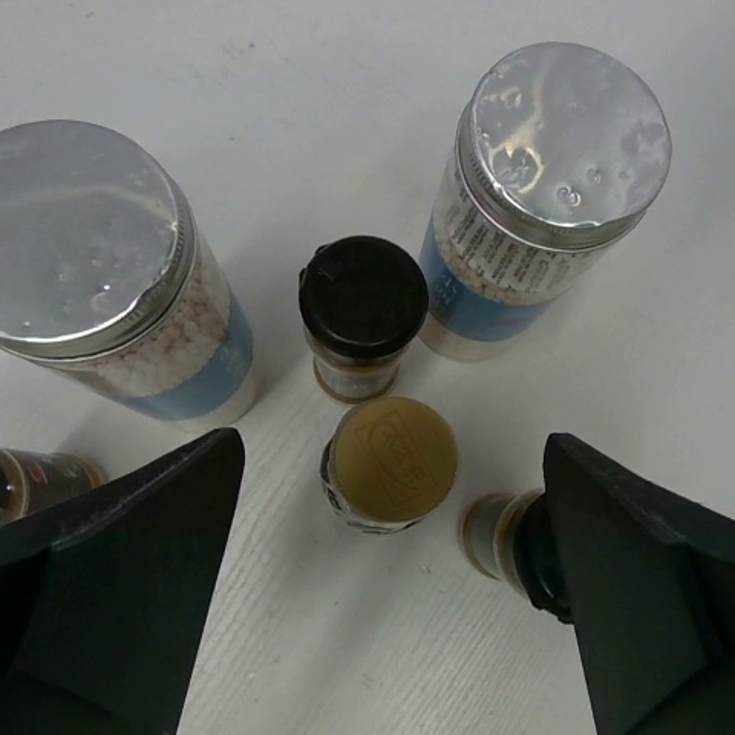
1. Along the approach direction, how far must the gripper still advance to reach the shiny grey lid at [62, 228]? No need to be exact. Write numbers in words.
three centimetres
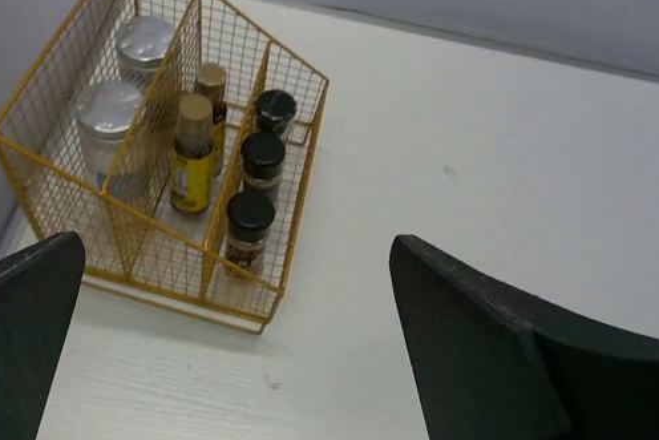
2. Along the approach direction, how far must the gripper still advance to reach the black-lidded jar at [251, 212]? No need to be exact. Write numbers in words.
eighteen centimetres
